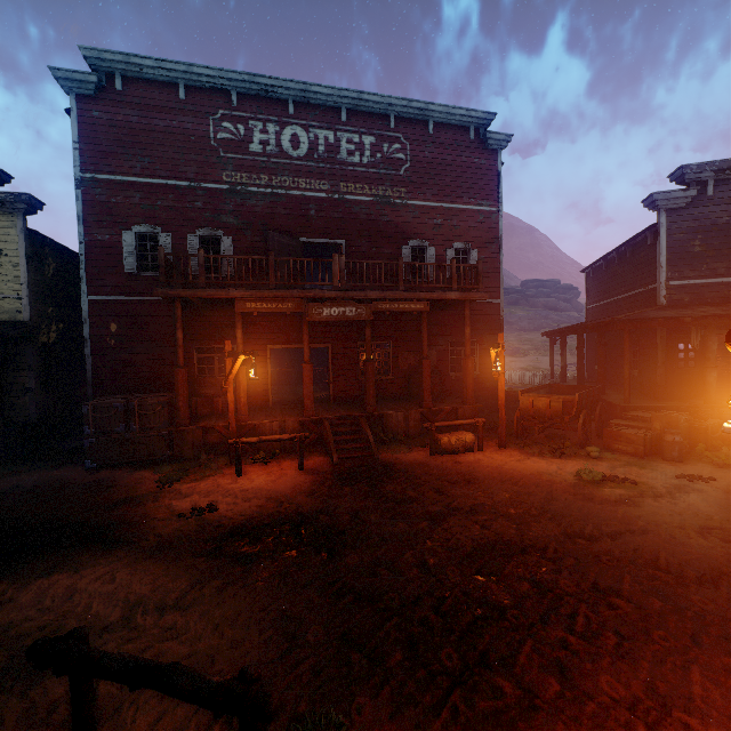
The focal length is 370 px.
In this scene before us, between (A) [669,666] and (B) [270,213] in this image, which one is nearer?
(A) [669,666]

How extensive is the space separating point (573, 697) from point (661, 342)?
13714 millimetres

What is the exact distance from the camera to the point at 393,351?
15.0 meters

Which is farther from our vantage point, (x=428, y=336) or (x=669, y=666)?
(x=428, y=336)

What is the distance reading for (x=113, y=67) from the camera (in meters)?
12.0

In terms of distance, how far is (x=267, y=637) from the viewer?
3.88 metres

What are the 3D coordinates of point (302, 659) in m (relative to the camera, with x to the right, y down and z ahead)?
(-0.62, 2.89, 3.59)

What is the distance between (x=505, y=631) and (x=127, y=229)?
14788 millimetres

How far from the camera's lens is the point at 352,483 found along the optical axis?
8.31 m

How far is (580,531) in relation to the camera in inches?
231

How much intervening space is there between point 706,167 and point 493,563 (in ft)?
49.9

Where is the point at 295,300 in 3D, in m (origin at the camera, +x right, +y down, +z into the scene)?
(-2.07, -1.90, 10.76)

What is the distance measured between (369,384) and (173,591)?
26.2 ft

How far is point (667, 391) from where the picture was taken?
40.4ft

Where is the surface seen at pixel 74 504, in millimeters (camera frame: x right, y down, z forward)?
(-6033, 2880, 7586)

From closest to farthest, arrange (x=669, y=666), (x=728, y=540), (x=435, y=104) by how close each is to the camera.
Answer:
(x=669, y=666), (x=728, y=540), (x=435, y=104)

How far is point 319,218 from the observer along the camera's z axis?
14.1 meters

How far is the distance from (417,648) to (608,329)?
12443 mm

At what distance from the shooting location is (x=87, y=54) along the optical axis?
1166 centimetres

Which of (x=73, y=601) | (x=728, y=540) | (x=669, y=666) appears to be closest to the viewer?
(x=669, y=666)

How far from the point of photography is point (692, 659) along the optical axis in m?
3.45

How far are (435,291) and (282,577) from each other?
30.6 feet

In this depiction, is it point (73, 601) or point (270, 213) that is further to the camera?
point (270, 213)
